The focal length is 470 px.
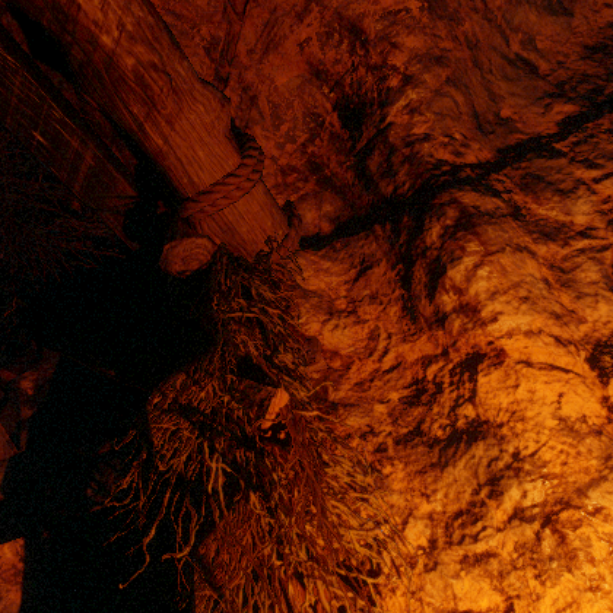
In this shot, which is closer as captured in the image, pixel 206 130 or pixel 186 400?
pixel 186 400

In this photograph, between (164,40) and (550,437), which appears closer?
(164,40)

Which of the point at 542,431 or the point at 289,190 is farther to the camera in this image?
the point at 289,190

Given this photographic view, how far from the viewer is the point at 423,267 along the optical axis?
2.19 meters

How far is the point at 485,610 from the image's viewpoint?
1.72 meters

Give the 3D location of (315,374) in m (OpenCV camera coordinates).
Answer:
(0.03, 0.32, 2.23)

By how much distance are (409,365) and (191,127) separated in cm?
139

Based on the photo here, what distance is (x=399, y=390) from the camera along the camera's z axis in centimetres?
217

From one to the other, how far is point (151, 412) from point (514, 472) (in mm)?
1335

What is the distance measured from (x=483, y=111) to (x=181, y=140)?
1.54 metres

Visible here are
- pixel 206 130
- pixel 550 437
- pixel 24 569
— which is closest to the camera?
pixel 550 437

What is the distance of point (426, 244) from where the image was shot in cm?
218

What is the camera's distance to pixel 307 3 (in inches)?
87.7

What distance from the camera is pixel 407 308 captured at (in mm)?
2268

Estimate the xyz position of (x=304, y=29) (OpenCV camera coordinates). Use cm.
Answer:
(-3, -135, 232)

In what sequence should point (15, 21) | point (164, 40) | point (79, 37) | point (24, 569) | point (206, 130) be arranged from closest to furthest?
point (79, 37) → point (164, 40) → point (206, 130) → point (15, 21) → point (24, 569)

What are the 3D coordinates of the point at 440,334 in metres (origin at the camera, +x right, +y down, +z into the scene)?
(0.56, 0.13, 2.11)

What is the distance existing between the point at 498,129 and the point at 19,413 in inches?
131

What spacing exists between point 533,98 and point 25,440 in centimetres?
355

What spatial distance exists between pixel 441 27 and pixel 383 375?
1638 millimetres

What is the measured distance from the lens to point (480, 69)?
2489 mm

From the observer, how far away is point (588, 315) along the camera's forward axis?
2.05 m

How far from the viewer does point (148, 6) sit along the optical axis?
1.56 m
